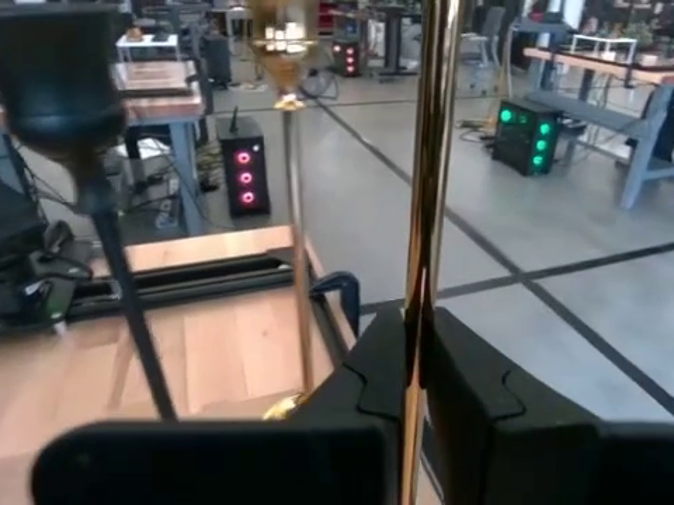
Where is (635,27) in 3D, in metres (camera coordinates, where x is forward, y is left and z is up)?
(2.943, -2.055, 1.554)

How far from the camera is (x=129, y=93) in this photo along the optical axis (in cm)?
177.2

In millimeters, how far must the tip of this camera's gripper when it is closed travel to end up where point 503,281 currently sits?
2200

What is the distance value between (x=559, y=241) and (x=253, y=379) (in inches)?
93.83

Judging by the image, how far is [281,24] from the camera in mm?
161

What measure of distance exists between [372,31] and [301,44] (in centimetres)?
673.5

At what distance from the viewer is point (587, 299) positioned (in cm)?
200.8

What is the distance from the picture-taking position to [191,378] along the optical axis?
525 mm

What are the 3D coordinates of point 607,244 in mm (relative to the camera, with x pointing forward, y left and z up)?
(2446, -1528, 44)

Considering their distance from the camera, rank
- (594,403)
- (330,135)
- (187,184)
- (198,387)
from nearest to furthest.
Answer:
(198,387), (594,403), (187,184), (330,135)

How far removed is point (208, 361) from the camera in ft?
1.791

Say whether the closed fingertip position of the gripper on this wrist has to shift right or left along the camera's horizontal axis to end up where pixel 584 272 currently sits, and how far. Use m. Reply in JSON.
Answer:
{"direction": "right", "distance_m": 1.232}

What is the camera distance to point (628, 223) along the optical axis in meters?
2.662

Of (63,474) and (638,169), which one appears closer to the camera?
(63,474)

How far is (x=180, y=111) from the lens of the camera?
1.708 meters

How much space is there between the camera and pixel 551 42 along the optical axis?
3295 mm

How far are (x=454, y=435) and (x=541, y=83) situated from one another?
4.224 metres

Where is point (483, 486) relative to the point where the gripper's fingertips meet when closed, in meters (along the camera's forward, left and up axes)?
(-0.046, -0.001, -0.015)

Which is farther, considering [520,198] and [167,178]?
[520,198]

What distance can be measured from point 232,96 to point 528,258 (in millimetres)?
3901

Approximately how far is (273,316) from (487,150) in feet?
11.770

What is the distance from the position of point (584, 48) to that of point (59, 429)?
11.960 ft

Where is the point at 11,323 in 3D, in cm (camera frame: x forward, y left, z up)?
(57.8, 38.9, -8.5)

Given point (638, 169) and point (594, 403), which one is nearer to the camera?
point (594, 403)

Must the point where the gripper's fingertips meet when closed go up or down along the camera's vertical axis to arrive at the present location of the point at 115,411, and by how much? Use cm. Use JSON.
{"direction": "down", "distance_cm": 14.6}

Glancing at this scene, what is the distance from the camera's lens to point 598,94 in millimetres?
3446

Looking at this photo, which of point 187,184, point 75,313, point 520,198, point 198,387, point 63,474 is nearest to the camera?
point 63,474
